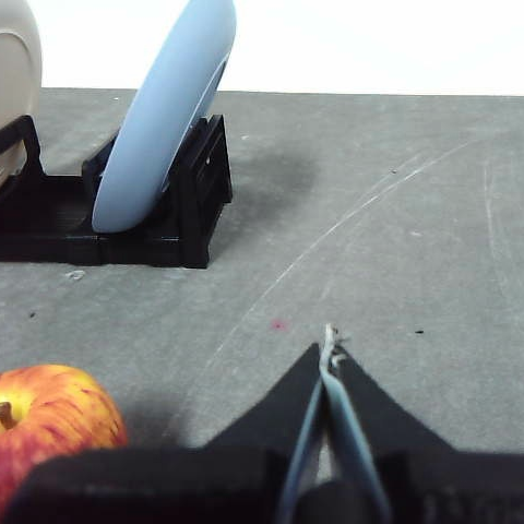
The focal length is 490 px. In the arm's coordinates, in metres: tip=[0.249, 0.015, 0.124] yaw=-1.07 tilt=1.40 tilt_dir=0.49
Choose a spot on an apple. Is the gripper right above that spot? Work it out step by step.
Apple: pixel (36, 414)
Going straight down, the gripper lands: below the picture
Offset right in the picture ~ -0.102 m
Offset up in the picture ~ 0.023 m
Picture right, in the arm's axes = (cos(yaw), sin(yaw)) = (cos(-1.07), sin(-1.07)) = (0.480, -0.877)
Picture up, in the arm's axes = (-sin(yaw), cos(yaw)) = (0.877, 0.480)
Move = offset right * picture right + offset up * picture up = -0.102 * (0.480, -0.877) + 0.023 * (0.877, 0.480) = (-0.029, 0.100) m
Goal = tip + move = (0.249, 0.015) + (-0.029, 0.100) = (0.220, 0.115) m
Length of the move = sqrt((-0.029)**2 + 0.100**2) = 0.104 m
Lined up (within 0.02 m)? 0.104 >= 0.02, so no
